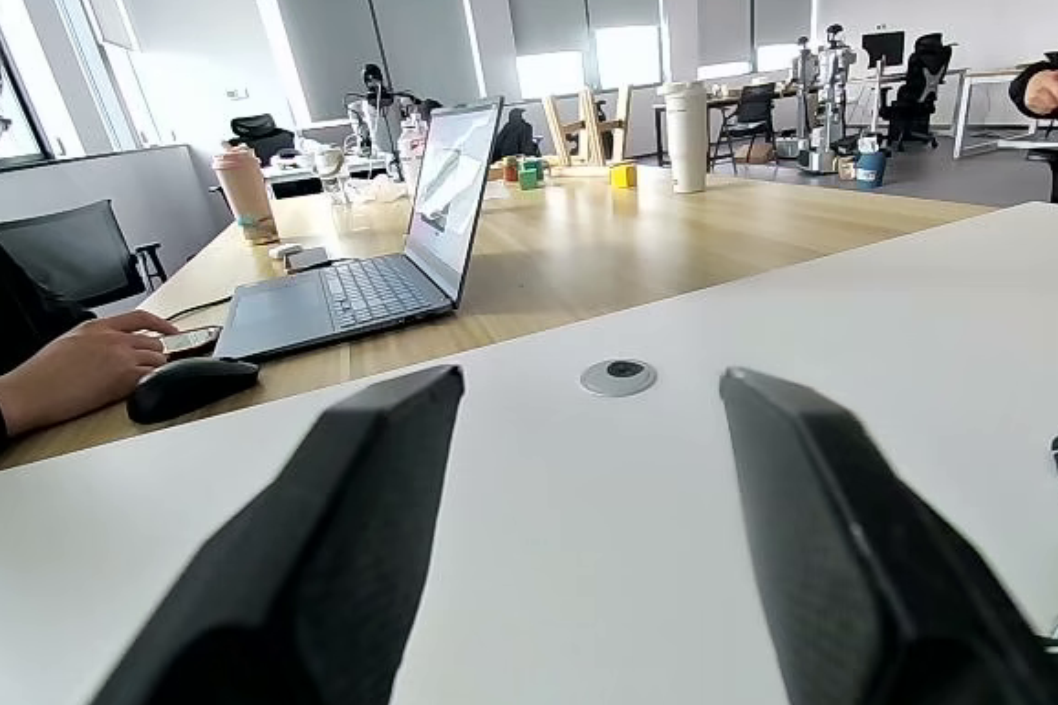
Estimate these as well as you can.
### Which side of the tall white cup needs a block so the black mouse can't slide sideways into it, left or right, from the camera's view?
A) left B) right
A) left

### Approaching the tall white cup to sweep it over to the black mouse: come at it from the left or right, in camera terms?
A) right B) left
A) right

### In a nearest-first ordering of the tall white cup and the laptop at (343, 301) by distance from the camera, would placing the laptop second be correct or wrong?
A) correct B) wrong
B) wrong

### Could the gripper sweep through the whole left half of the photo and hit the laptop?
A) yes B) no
A) yes

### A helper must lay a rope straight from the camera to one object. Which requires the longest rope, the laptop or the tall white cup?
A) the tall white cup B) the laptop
A) the tall white cup

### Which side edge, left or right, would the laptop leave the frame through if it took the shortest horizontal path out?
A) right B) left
B) left

